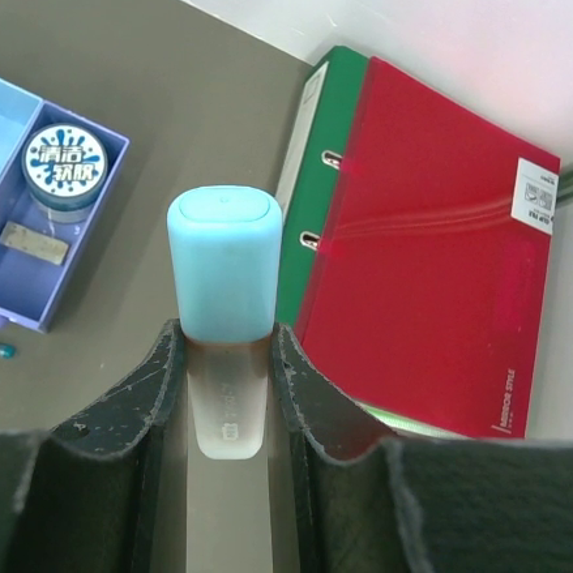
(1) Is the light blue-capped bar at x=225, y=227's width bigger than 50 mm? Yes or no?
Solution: No
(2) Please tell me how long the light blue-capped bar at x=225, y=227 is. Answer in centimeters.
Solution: Looks like 3.8 cm.
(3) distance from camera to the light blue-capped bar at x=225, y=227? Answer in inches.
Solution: About 4.1 in.
